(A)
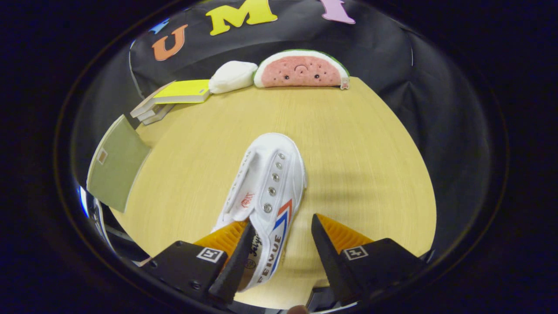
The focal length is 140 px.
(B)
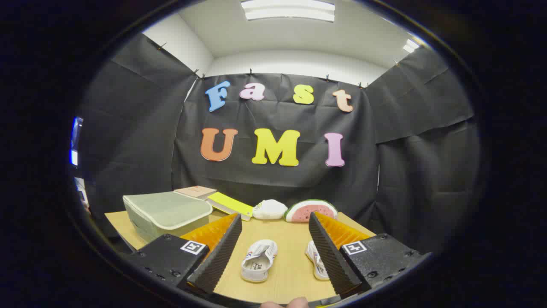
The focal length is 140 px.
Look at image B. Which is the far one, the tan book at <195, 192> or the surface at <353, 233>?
the tan book at <195, 192>
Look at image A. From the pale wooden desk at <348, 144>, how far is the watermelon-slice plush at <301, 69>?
29.8 centimeters
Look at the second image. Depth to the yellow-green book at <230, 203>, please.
69.3 centimeters
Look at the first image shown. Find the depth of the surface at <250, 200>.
12.2 centimeters
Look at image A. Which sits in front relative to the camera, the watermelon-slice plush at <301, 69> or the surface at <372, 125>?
the surface at <372, 125>
